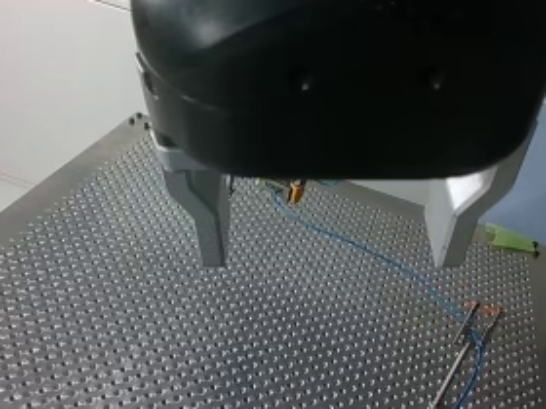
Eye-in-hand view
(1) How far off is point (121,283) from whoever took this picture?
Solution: 76.9 centimeters.
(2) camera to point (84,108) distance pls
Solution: 173.4 centimeters.
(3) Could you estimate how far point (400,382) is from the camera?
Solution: 72.0 centimeters.
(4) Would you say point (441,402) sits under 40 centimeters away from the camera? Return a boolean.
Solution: False
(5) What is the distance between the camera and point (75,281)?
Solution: 75.6 centimeters.
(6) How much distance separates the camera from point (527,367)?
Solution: 78.3 centimeters.
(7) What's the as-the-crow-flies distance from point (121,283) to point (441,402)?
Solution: 42.6 centimeters.
